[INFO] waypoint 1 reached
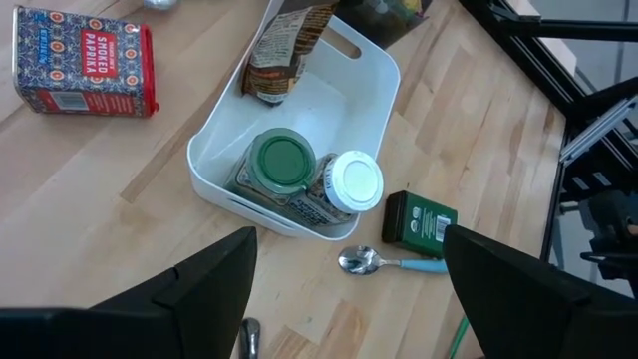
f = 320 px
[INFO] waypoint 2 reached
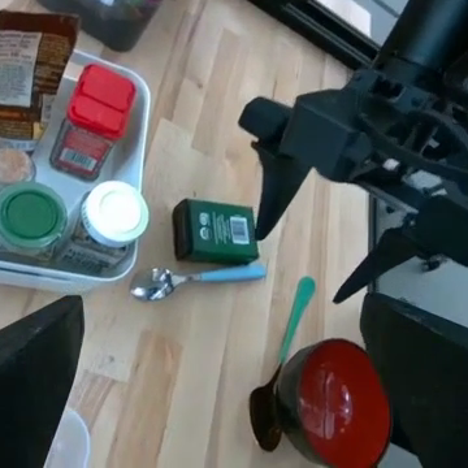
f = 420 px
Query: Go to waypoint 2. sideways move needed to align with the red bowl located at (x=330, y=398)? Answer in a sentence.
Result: The sideways correction needed to align the end effector with the red bowl located at (x=330, y=398) is 13.0 centimetres right.
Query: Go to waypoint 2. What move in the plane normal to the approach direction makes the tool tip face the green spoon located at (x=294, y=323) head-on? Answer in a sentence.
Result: Along its own axes, the gripper should go toward the green spoon located at (x=294, y=323) by 10.7 centimetres right and 18.9 centimetres down.
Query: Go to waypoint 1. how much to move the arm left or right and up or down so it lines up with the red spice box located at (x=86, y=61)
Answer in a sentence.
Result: Aligning the claw with the red spice box located at (x=86, y=61) in the tool frame takes 18.0 centimetres left and 5.9 centimetres up.
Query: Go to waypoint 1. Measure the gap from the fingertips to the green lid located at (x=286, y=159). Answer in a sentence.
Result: The gap from the gripper tips to the green lid located at (x=286, y=159) is around 10.8 centimetres.
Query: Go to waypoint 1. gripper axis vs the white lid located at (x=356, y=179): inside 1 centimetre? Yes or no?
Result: No
